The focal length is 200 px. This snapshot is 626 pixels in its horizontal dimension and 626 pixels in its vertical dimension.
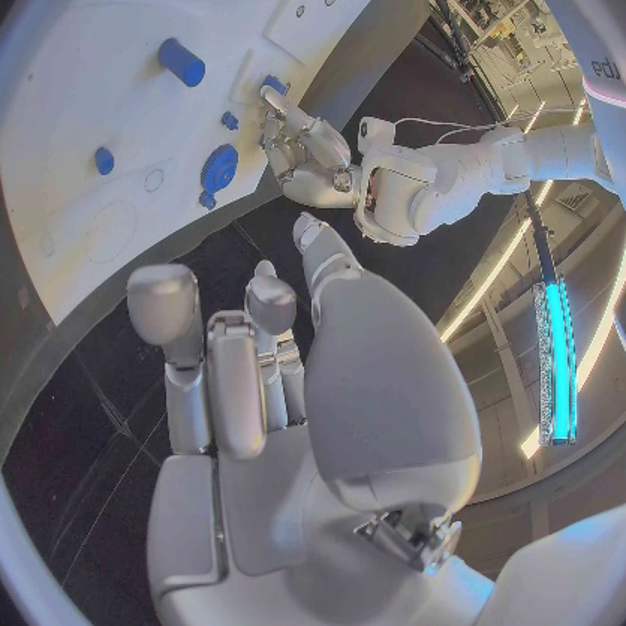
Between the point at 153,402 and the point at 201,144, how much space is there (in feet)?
2.237

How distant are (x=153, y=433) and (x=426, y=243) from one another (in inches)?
57.22

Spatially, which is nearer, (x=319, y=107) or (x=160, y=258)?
(x=160, y=258)

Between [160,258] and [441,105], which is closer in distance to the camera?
[160,258]

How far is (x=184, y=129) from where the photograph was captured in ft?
0.483

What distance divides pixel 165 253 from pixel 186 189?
97 mm

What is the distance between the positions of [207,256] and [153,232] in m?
0.604

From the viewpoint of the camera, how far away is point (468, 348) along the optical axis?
2220mm

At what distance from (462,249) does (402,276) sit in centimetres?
43.6

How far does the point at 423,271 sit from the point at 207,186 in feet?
3.838

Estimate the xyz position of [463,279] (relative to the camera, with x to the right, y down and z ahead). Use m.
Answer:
(0.967, -0.167, 1.072)

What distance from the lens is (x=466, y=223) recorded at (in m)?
0.961

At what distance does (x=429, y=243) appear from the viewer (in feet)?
3.380

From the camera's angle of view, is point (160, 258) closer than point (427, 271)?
Yes

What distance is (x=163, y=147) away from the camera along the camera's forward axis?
0.459ft

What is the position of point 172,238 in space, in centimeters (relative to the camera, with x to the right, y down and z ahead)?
(-21.4, -8.8, 25.7)

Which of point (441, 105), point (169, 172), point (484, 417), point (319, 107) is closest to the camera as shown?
point (169, 172)

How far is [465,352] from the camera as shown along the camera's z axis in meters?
2.243

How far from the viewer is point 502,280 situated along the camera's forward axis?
220.6 centimetres

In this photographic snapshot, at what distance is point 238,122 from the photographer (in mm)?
209

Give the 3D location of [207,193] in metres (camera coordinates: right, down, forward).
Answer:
(-0.153, -0.135, 0.248)

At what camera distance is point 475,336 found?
217.5cm

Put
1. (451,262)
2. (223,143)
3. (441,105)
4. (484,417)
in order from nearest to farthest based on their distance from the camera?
(223,143) → (441,105) → (451,262) → (484,417)
